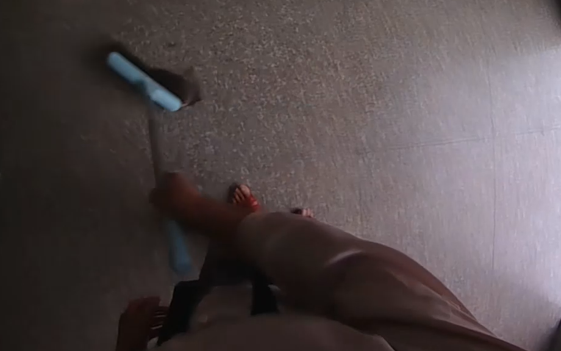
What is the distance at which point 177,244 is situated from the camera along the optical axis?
46.6cm

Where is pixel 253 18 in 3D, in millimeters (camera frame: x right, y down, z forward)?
(-102, -546, 1237)

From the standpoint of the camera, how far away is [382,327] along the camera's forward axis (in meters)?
0.256

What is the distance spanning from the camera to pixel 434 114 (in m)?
1.315

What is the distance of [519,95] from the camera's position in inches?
53.06

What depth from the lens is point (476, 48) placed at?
1298 millimetres

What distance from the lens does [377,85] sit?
1.299 metres

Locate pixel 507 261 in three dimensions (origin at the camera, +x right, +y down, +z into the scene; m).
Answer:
(1.012, 0.426, 1.459)

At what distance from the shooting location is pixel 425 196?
1366 millimetres

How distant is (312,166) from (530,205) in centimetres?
104.8

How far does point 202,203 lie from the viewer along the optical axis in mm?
515

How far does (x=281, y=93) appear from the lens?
127.4cm

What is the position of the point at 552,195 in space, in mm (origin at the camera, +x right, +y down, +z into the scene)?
(1273, 139, 1442)

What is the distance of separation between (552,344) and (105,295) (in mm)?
2368
